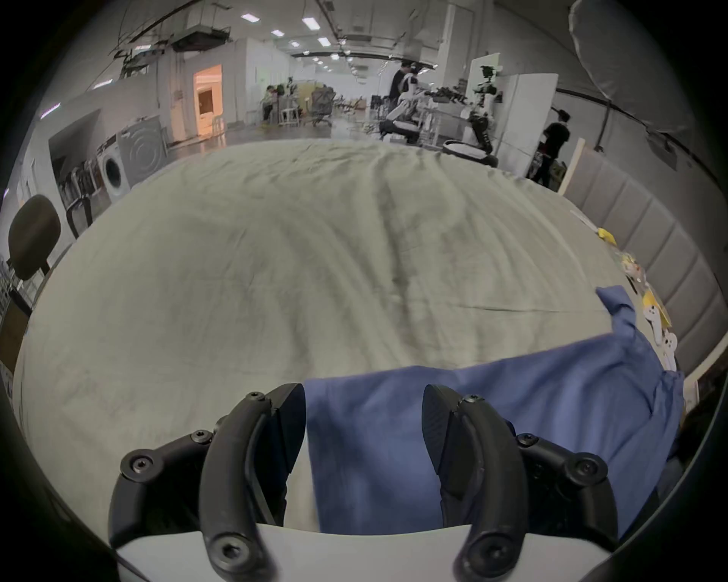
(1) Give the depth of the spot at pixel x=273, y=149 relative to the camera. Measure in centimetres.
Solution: Approximately 50.6 centimetres.
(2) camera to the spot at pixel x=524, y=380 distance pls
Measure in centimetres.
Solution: 13.4 centimetres.
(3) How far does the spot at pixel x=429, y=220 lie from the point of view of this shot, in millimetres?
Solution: Somewhere near 276 millimetres.
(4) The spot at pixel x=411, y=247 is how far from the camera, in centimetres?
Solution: It's roughly 22.9 centimetres from the lens.
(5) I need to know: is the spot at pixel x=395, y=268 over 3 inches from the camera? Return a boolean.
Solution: true
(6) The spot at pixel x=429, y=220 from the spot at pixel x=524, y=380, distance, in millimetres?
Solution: The distance is about 225 millimetres.
